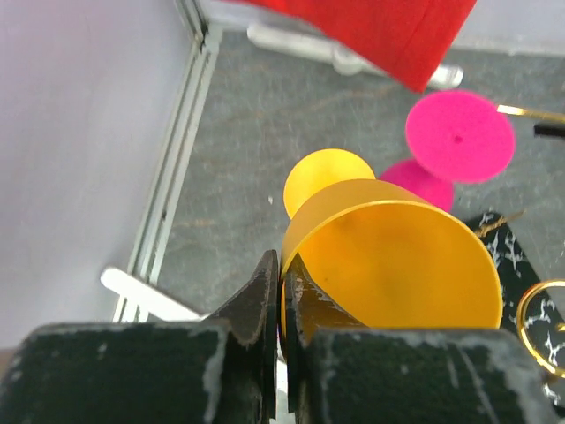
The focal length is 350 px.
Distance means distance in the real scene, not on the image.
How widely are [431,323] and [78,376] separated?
0.150m

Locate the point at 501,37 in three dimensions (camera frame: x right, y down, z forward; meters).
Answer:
(0.360, -0.292, 0.572)

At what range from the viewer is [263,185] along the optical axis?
0.554 metres

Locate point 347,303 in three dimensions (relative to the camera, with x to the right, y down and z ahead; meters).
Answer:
(0.032, 0.049, 0.183)

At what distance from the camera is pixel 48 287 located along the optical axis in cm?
41.3

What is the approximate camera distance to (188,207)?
0.553 metres

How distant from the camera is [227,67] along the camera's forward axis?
24.72 inches

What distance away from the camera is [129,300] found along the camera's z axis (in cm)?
52.8

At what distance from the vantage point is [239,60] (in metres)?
0.630

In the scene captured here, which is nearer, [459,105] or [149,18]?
[459,105]

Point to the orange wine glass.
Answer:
(389, 265)

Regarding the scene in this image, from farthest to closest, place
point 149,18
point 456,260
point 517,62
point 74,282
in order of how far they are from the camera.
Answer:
point 517,62, point 149,18, point 74,282, point 456,260

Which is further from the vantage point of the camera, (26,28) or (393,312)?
(26,28)

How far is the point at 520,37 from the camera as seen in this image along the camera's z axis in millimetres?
566

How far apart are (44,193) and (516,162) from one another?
0.655 m

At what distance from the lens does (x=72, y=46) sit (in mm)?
396

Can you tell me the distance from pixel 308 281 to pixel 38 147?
1.300 feet

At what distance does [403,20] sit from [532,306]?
397 mm
